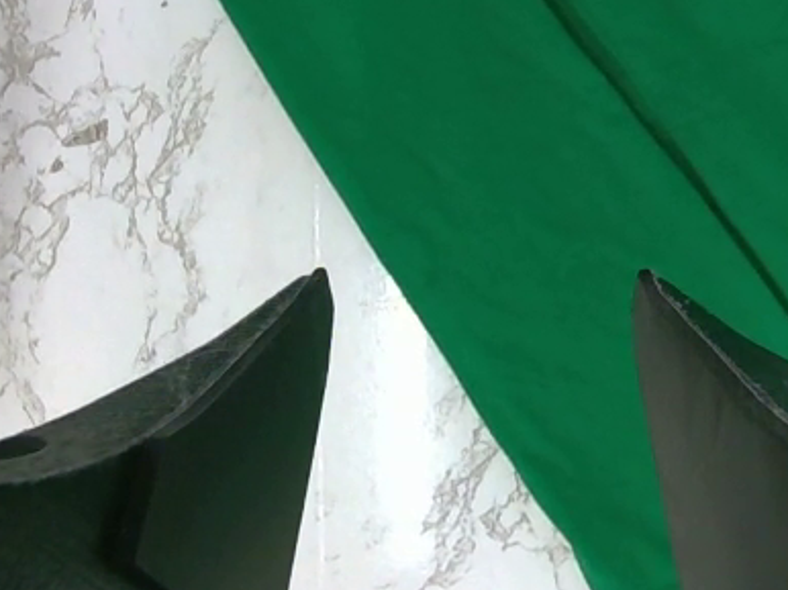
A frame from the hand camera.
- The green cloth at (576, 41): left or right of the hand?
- Right
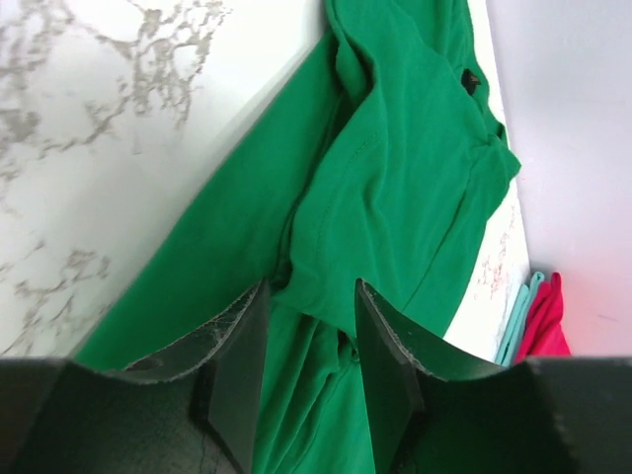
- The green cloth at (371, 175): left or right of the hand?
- Right
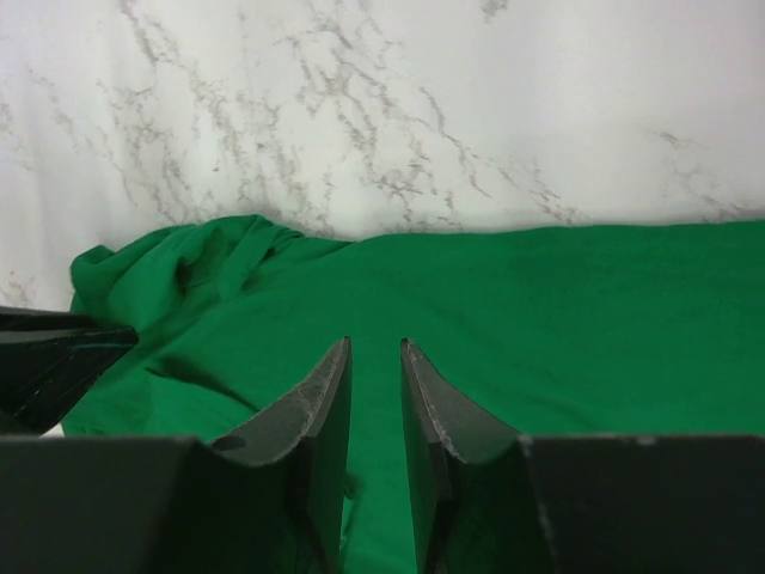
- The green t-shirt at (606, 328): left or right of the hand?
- Right
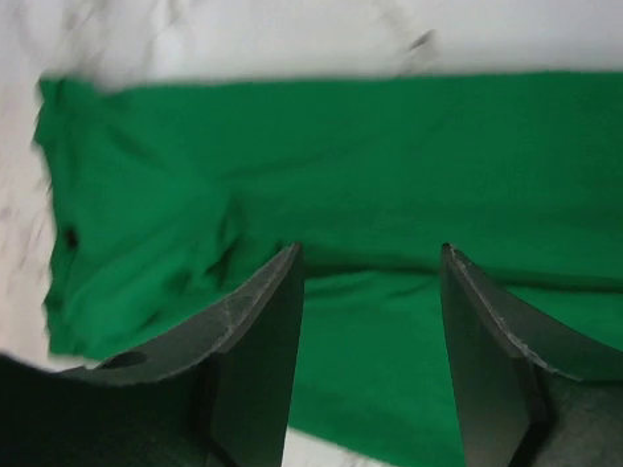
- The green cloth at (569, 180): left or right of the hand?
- Right
